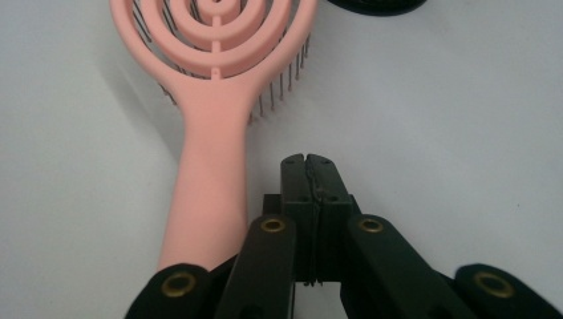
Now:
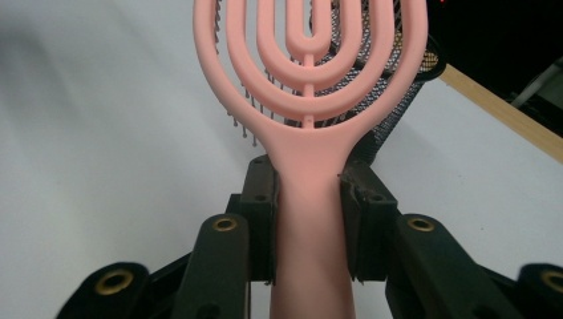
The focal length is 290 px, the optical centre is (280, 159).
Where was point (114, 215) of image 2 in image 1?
[37, 65]
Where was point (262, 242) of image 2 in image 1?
on the gripper
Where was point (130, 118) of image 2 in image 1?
out of view
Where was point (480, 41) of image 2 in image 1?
out of view
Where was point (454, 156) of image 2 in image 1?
out of view
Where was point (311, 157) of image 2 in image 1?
moved
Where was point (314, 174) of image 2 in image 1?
moved
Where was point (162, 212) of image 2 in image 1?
[106, 61]
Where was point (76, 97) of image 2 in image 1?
out of view
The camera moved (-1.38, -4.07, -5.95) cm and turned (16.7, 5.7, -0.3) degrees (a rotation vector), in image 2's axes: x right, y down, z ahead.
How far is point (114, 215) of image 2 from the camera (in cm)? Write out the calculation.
Same point in image 1: (37, 65)
Lens distortion: small
Corrected for the turn = (37, 65) rotated by (-16.7, -5.7, 0.3) degrees = (-1, 147)
Parallax in x = -1 − 114 = -115 px
Pixels from centre = -1 − 280 = -281 px
Depth = (focal length × move right − pixels from centre × move ahead) / parallax = (290 × (-1.38) − (-281) × (-5.95)) / (-115) = (-400.2 − 1671.95) / (-115) = -2072.15 / (-115) = 18.0 cm
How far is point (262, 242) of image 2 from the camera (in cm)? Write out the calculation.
Same point in image 1: it moves with the camera, so can't triangulate
Depth by eye ≈ 6.9 cm
